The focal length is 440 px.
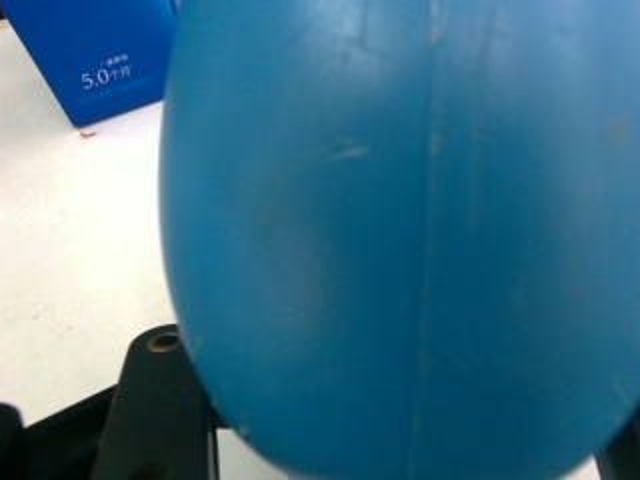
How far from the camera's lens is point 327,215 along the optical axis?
0.167 ft

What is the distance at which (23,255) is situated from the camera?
9.50 inches

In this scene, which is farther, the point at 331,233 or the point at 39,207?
the point at 39,207

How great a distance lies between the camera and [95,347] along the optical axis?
202 mm

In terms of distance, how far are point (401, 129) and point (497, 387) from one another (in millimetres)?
35

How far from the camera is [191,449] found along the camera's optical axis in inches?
2.41

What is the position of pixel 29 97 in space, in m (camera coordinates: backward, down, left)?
(-0.346, -0.111, 0.224)

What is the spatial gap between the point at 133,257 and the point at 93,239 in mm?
30

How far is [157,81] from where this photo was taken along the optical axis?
0.317 metres

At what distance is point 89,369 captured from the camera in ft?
0.641

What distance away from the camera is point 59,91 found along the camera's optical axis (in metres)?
0.288

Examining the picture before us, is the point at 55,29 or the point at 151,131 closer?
the point at 55,29

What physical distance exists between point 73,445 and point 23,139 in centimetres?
30.5

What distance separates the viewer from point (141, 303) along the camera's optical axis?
0.216 meters

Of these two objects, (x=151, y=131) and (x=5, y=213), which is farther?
(x=151, y=131)

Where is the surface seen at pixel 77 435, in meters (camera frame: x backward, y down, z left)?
(-0.076, 0.033, 0.042)

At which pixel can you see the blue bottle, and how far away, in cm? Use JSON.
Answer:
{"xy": [431, 231], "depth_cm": 5.0}

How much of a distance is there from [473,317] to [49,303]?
0.744 feet
